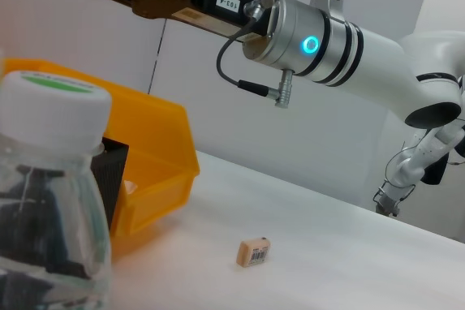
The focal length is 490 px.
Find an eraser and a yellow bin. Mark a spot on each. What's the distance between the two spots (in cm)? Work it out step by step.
Eraser: pixel (253, 251), depth ~ 46.3 cm
Yellow bin: pixel (150, 123), depth ~ 50.9 cm
Gap in the image plane ~ 15.9 cm
Depth gap = 50.9 - 46.3 = 4.6 cm
Total distance = sqrt(gap in the image plane**2 + depth gap**2) = sqrt(15.9**2 + 4.6**2) = 16.6 cm
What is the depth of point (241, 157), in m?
0.837
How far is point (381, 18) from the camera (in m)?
0.765
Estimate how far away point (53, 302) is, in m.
0.152
